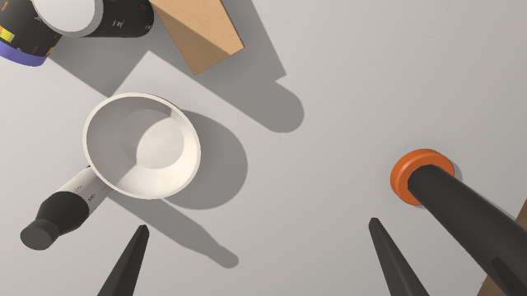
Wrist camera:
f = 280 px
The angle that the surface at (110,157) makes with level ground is 48 degrees.
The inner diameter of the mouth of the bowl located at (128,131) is 5.4 inches.
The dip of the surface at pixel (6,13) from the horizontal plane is 1 degree.
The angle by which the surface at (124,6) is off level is 90 degrees.
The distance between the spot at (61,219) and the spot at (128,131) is 5.2 inches.
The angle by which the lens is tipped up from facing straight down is 22 degrees.
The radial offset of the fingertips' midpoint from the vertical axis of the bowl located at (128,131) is 5.9 inches.
